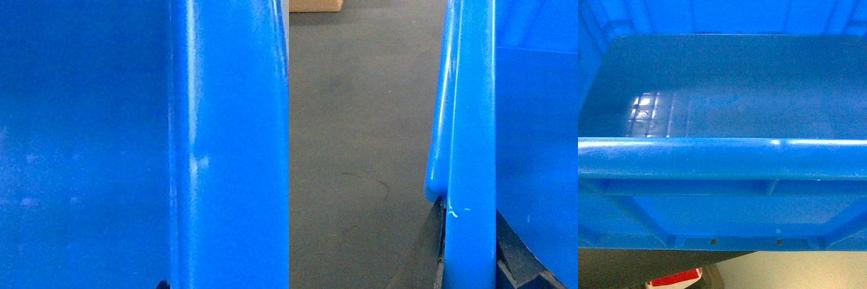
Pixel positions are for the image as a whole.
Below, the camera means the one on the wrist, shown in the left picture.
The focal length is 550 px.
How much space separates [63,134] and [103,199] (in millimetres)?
37

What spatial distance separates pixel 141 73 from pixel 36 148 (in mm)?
60

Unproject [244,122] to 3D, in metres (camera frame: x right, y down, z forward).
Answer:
(0.015, -0.003, 0.081)

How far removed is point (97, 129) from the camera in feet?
0.831

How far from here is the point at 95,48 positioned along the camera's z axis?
0.874 ft

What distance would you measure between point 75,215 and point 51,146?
3.6 cm

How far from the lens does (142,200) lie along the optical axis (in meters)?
0.236

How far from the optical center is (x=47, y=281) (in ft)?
0.742

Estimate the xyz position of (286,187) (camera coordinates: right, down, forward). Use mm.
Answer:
(20, 6, 78)

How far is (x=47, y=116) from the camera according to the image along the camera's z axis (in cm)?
25.7

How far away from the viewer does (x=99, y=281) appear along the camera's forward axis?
0.224m

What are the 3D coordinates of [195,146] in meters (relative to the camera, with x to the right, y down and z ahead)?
(0.007, 0.000, 0.080)

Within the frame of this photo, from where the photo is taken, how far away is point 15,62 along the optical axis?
268 millimetres

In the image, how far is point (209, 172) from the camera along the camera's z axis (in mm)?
79

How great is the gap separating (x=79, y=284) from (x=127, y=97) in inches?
3.43

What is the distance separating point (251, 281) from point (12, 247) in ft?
0.578

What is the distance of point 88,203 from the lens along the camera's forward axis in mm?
239
